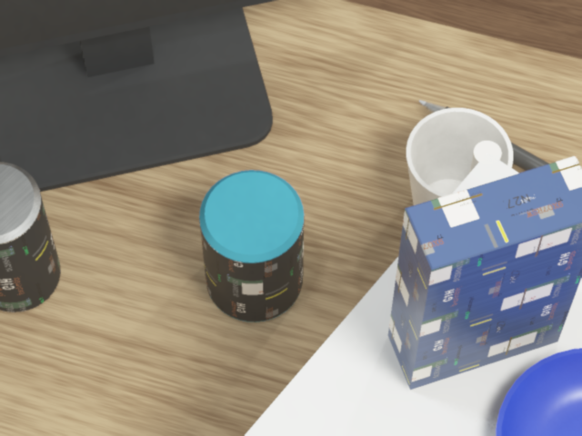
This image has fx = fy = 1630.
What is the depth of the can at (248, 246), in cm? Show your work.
Physical size ≈ 7.2 cm
Edges: (202, 246), (303, 246)
Size in the image = 303 - 202 = 101 px
Depth = focal length × physical size / size in the image = 1630 × 7.2 / 101 = 116.2 cm
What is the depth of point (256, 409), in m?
1.195
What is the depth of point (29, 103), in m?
1.305
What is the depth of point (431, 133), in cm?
122.5
